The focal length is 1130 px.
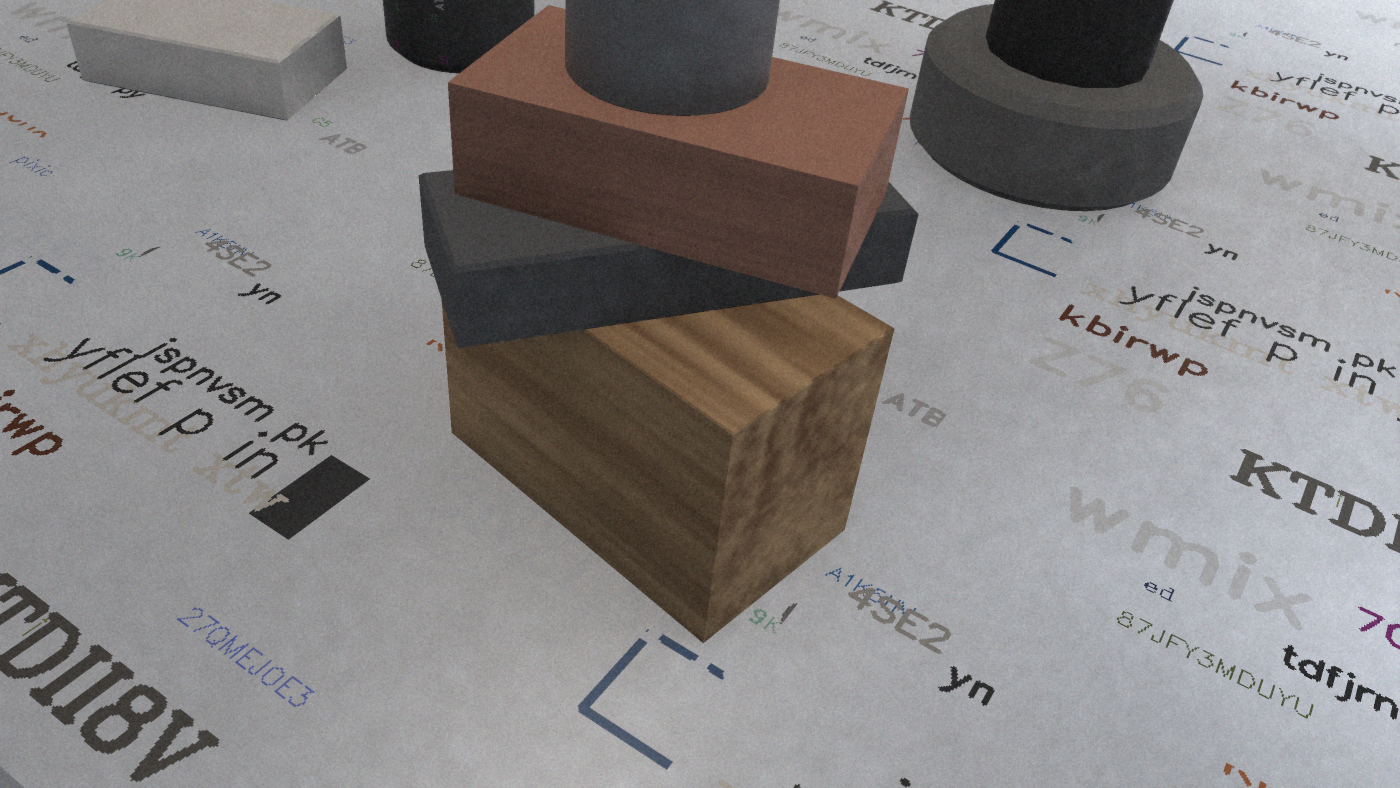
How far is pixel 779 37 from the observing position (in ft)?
1.466

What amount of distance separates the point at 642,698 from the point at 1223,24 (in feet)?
1.432

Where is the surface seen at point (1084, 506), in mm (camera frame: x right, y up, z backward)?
(88, -26, -259)

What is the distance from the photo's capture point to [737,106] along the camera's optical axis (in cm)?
18.8

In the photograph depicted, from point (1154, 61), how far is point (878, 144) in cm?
23.3

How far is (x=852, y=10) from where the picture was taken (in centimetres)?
47.5

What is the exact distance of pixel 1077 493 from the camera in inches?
10.32

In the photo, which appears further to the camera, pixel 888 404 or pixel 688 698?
pixel 888 404

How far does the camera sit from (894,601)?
0.764ft

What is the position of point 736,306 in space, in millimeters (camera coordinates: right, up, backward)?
(7, 16, -210)

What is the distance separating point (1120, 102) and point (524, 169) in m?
0.225

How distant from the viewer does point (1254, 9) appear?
517 millimetres

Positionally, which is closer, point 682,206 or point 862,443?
point 682,206

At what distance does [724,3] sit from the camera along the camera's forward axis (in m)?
0.174

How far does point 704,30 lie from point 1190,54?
0.367 meters

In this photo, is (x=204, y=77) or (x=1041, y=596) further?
(x=204, y=77)

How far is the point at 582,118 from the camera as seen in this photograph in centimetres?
18.2
